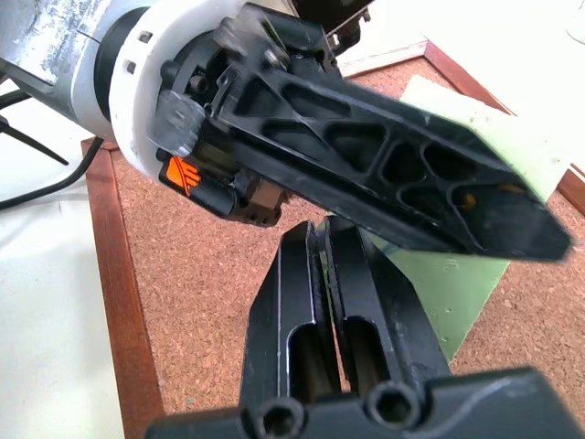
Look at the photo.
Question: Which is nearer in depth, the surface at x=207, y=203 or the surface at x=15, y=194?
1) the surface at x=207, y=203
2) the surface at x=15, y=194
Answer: 1) the surface at x=207, y=203

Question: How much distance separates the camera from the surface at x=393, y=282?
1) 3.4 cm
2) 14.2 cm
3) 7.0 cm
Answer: 3) 7.0 cm

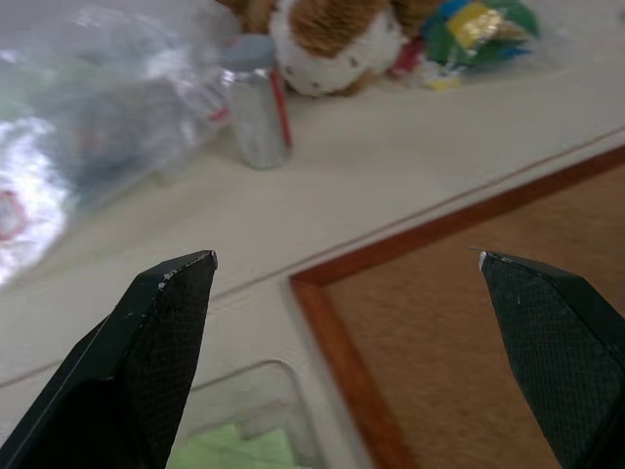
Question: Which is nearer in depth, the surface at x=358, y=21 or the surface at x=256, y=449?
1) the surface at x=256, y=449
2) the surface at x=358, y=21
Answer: 1) the surface at x=256, y=449

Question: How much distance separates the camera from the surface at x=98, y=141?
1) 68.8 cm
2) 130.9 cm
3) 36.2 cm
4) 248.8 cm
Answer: 3) 36.2 cm

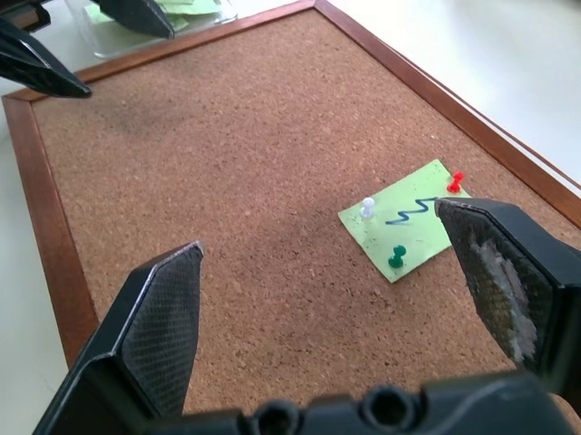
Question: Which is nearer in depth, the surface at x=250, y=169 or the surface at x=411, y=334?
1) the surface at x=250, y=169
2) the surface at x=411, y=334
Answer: 2) the surface at x=411, y=334

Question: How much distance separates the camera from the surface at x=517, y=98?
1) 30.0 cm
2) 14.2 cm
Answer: 1) 30.0 cm

